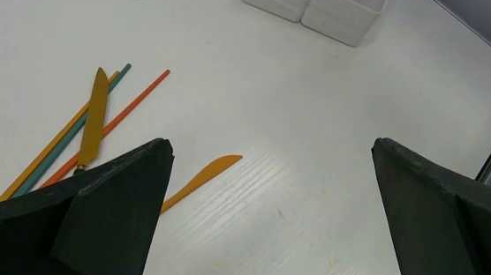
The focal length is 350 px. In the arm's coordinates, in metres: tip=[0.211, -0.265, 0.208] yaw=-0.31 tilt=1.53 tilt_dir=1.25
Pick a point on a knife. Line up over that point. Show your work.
Knife: at (99, 98)
Where the gripper would land: (217, 254)
Offset right in the image ≈ -0.135 m
Offset up in the image ≈ 0.135 m
Image right, in the arm's axes = (cos(yaw), sin(yaw)) = (cos(-0.31), sin(-0.31)) = (0.952, -0.305)
Image up, in the arm's axes = (-sin(yaw), cos(yaw)) = (0.305, 0.952)
Move = offset right · image right + offset up · image up = -0.135 · (0.952, -0.305) + 0.135 · (0.305, 0.952) = (-0.087, 0.170) m
Target = tip + move = (0.211, -0.265) + (-0.087, 0.170) = (0.124, -0.095) m
Length of the move = √((-0.087)² + 0.170²) = 0.191 m
Lined up already (within 0.02 m)? 0.191 ≥ 0.02, so no
